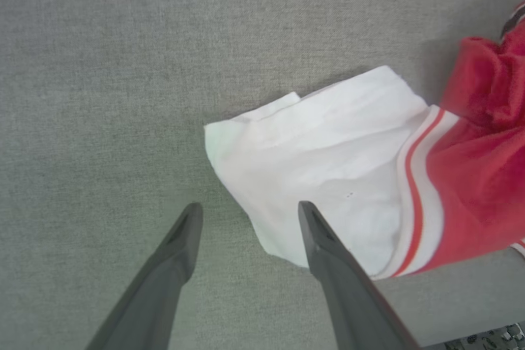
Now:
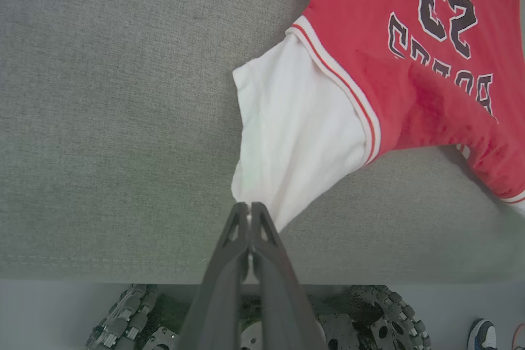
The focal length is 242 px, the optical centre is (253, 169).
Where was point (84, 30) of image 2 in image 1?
[150, 228]
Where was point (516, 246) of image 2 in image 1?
out of view
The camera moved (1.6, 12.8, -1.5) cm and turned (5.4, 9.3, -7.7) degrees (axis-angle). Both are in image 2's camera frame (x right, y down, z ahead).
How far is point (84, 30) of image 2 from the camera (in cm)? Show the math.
In image 1: (150, 228)
Lens distortion: too large to triangulate
Estimated depth ~ 14.8 cm
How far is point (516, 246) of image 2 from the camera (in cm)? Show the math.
In image 1: out of view, so can't triangulate
Estimated depth ~ 30.2 cm
